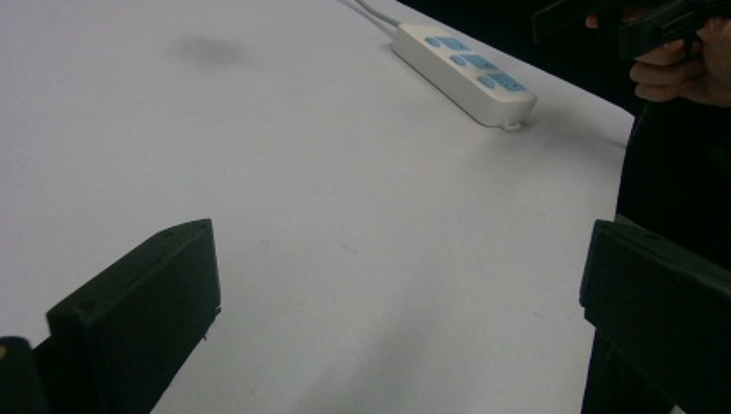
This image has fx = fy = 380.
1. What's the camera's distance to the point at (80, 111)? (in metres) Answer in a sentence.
That's 0.219 m.
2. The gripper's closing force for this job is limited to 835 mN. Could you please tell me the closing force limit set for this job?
835 mN
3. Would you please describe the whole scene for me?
A pale, mostly empty surface fills most of the view, with a white and blue power strip lying near its far edge. Dark gripper jaws reach in from the left and right sides. In the upper right corner, part of a hand is visible holding something black against a dark background.
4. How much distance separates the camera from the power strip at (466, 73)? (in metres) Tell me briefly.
Maybe 0.361 m.
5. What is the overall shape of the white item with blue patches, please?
A long rectangular block
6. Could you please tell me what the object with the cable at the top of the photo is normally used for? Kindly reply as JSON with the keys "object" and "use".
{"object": "power strip", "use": "supplying electricity to several plugged-in devices"}
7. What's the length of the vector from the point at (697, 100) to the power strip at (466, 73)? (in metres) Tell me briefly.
Roughly 0.212 m in a straight line.
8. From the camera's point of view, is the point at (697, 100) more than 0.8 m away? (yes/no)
no
